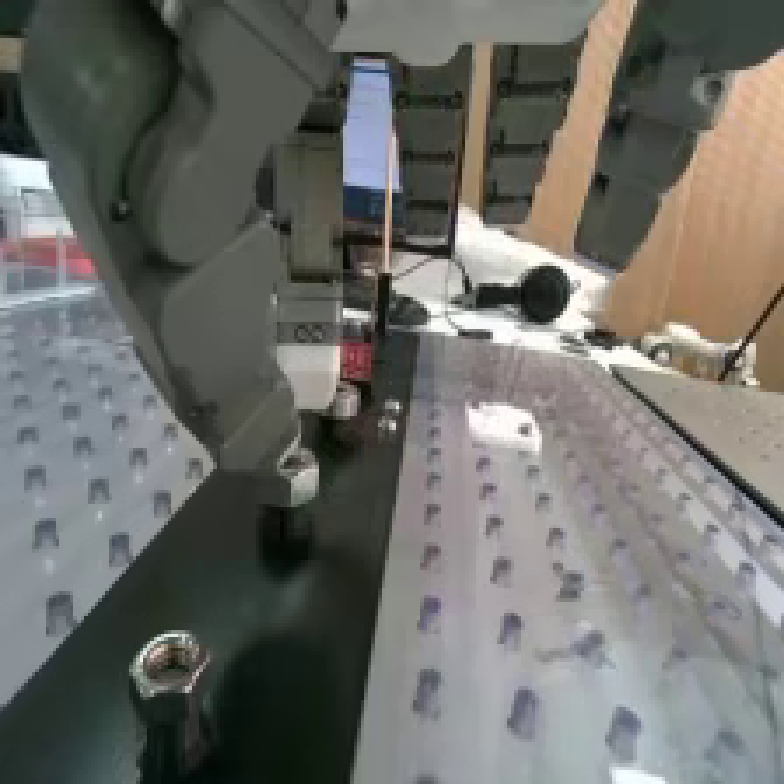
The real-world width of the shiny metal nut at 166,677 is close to 1.2 centimetres.
